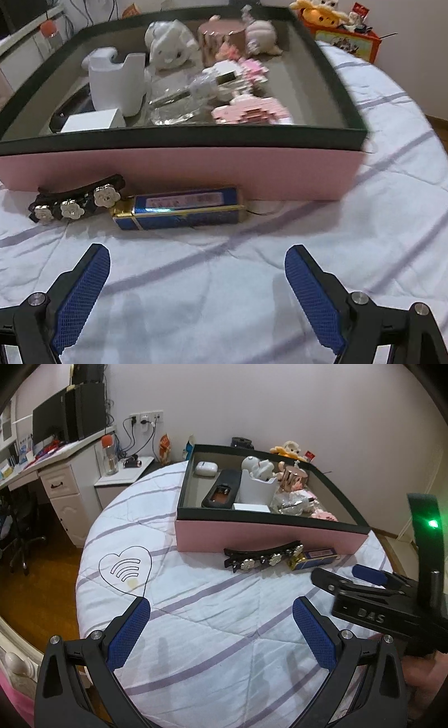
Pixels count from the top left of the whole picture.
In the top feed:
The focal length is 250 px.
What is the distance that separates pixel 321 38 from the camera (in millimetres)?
777

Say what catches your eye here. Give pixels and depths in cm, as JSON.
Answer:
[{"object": "white holder", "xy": [118, 82], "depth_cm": 17.5}, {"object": "plush toy", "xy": [169, 44], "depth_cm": 22.6}, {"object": "pink box", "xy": [176, 171], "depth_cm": 13.5}, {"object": "black hair clip", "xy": [77, 201], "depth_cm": 13.5}, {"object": "white quilt", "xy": [200, 308], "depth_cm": 11.7}, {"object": "rose-gold cup", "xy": [220, 39], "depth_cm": 19.2}]

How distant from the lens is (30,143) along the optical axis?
121 millimetres

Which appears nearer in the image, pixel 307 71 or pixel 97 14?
pixel 307 71

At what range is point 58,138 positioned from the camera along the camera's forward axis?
0.389 feet

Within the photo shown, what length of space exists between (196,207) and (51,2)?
1.41 meters

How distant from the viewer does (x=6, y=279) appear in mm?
117

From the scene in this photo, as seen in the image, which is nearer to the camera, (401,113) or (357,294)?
(357,294)

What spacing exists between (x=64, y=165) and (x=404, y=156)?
256mm

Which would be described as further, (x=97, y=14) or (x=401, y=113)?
(x=97, y=14)

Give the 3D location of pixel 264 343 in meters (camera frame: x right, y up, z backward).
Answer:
(0.022, -0.080, -0.105)

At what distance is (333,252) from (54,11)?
54.95 inches

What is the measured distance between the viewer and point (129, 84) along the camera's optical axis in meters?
0.18

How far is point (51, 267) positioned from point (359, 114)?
0.677ft

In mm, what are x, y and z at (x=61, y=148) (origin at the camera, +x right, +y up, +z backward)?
(-95, 20, -124)

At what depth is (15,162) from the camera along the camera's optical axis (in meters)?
0.13

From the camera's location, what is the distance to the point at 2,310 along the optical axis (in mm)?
53

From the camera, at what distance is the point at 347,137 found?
0.370ft
